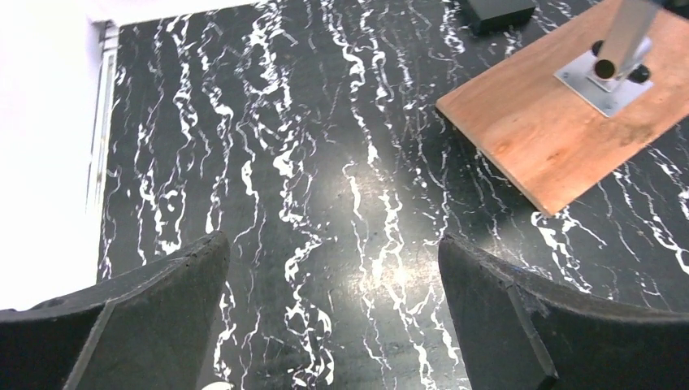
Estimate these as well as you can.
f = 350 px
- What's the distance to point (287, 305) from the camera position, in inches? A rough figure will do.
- Maybe 16 inches.
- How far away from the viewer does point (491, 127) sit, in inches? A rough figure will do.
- Depth: 19 inches.
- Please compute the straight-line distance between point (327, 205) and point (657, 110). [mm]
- 484 millimetres
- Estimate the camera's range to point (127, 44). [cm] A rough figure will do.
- I'd say 60 centimetres.
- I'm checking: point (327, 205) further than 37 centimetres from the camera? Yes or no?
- Yes.
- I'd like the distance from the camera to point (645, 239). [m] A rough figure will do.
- 0.43 metres from the camera.
